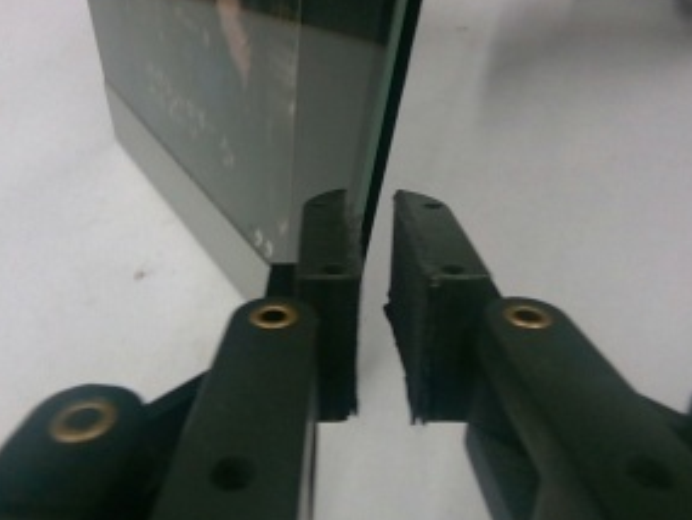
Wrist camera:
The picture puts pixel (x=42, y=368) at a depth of 175 millimetres.
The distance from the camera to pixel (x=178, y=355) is 175 millimetres.
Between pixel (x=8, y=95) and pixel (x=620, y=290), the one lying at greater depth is pixel (x=8, y=95).
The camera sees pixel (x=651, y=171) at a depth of 206 millimetres.
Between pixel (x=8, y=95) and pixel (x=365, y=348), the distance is 230 millimetres.
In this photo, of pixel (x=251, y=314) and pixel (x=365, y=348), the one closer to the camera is pixel (x=251, y=314).
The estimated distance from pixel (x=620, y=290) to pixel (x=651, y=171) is 60 millimetres.
